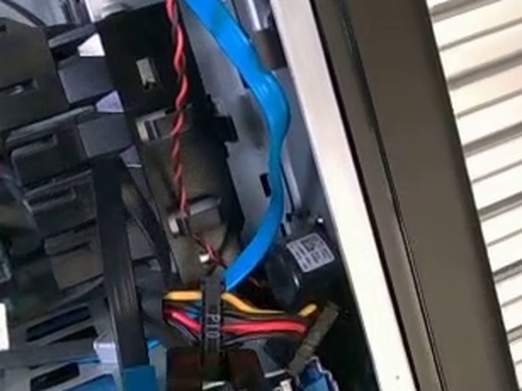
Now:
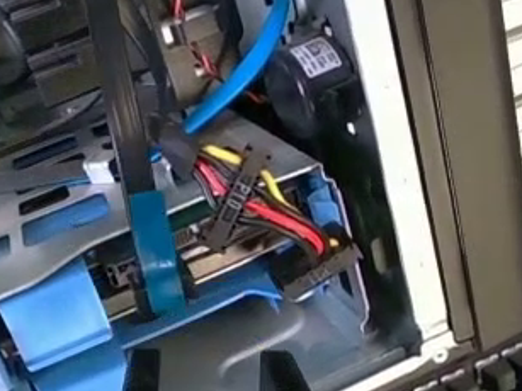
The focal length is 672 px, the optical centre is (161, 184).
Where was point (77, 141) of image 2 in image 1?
[90, 312]
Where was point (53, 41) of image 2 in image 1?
[68, 229]
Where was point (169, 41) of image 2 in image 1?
[175, 231]
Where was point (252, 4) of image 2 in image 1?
[253, 195]
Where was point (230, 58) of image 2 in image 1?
[232, 247]
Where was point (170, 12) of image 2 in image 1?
[176, 206]
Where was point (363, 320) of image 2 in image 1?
out of view
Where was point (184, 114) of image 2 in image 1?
hidden
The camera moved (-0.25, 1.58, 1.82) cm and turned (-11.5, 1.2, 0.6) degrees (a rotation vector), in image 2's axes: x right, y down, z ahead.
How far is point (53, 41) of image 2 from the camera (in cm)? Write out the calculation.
In image 1: (68, 229)
Lens distortion: small
With the camera's turn undone = (68, 229) rotated by (11.5, -1.2, -0.6) degrees = (53, 95)
Shift in y = 95 − 41 = 54 px
Pixels from centre = 95 − 184 = -89 px
Depth = (focal length × move down − pixels from centre × move ahead) ÷ shift = (672 × 1.58 − (-89) × 1.82) ÷ 54 = (1061.76 − (-161.98)) ÷ 54 = 1223.74 ÷ 54 = 22.7 cm
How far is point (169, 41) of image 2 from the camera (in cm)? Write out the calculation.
In image 1: (175, 231)
Lens distortion: small
With the camera's turn undone = (175, 231) rotated by (11.5, -1.2, -0.6) degrees = (161, 95)
Shift in y = 95 − 41 = 54 px
Pixels from centre = 95 − 184 = -89 px
Depth = (focal length × move down − pixels from centre × move ahead) ÷ shift = (672 × 1.58 − (-89) × 1.82) ÷ 54 = (1061.76 − (-161.98)) ÷ 54 = 1223.74 ÷ 54 = 22.7 cm
